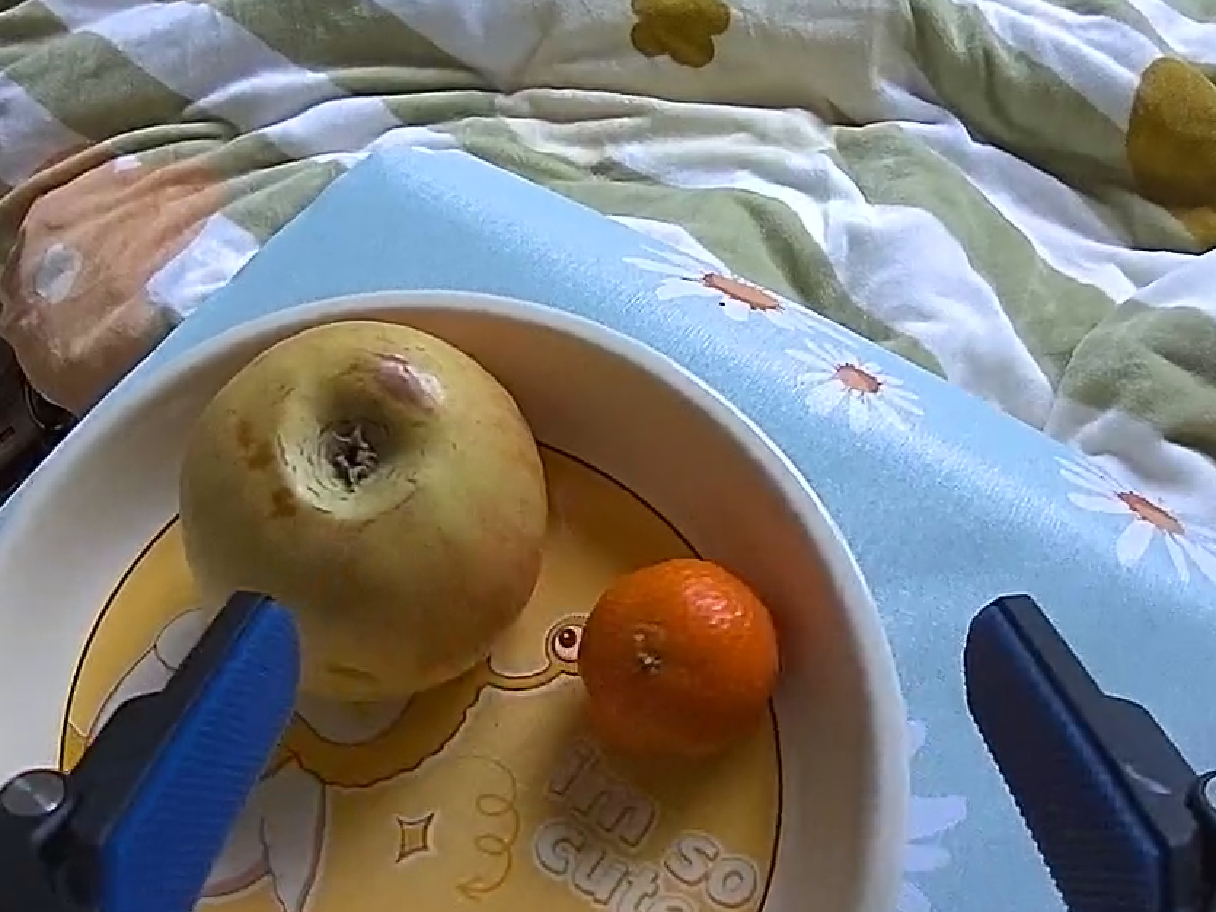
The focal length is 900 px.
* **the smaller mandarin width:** 36 millimeters.
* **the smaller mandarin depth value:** 146 millimeters.
